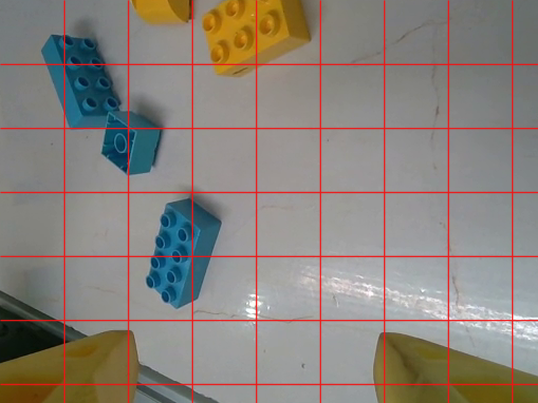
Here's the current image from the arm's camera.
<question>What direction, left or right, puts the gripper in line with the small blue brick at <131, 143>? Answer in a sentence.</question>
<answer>Relative to the end effector, the small blue brick at <131, 143> falls on the left.</answer>
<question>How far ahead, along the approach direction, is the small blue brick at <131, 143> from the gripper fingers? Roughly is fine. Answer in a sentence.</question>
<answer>The along-axis distance from the fingertips to the small blue brick at <131, 143> works out to 0.19 m.</answer>
